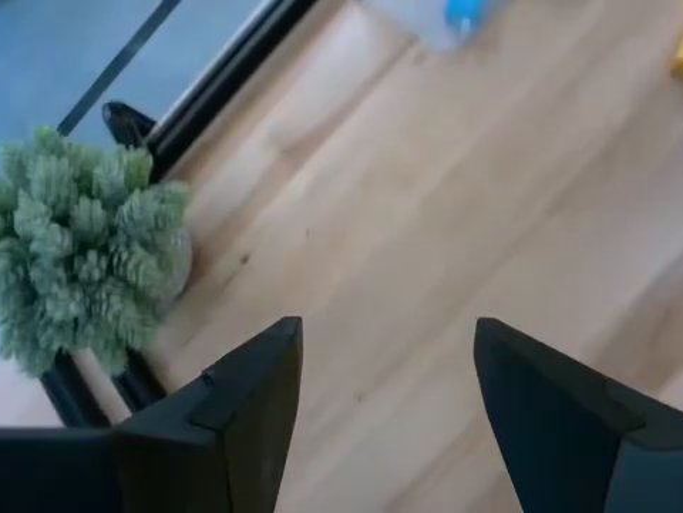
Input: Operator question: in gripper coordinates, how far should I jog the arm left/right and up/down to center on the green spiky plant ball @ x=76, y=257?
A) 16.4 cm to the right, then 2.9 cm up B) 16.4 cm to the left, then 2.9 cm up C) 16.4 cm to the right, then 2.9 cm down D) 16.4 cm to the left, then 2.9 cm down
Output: D)
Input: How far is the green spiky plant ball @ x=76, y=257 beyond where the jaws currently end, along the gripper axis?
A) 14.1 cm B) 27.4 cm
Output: A)
